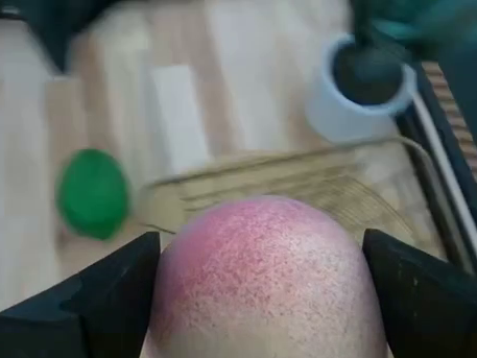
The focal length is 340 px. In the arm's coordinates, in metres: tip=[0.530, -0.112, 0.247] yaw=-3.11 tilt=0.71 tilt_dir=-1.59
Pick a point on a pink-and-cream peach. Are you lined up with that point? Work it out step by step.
Pink-and-cream peach: pixel (268, 281)
Going straight down, the gripper lands at: (255, 245)
Gap right in the image ≈ 0.000 m
Gap up in the image ≈ -0.013 m
Image right, in the arm's axes = (cos(yaw), sin(yaw)) = (cos(-3.11), sin(-3.11)) = (-1.000, -0.032)
Image up, in the arm's axes = (-sin(yaw), cos(yaw)) = (0.032, -1.000)
Move = gap right × image right + gap up × image up = 0.000 × (-1.000, -0.032) + (-0.013) × (0.032, -1.000) = (0.000, 0.013) m
New position = tip + move = (0.530, -0.112) + (0.000, 0.013) = (0.530, -0.099) m
Distance to move = √(0.000² + 0.013²) = 0.013 m
Lined up (within 0.02 m)? 0.013 < 0.02, so yes
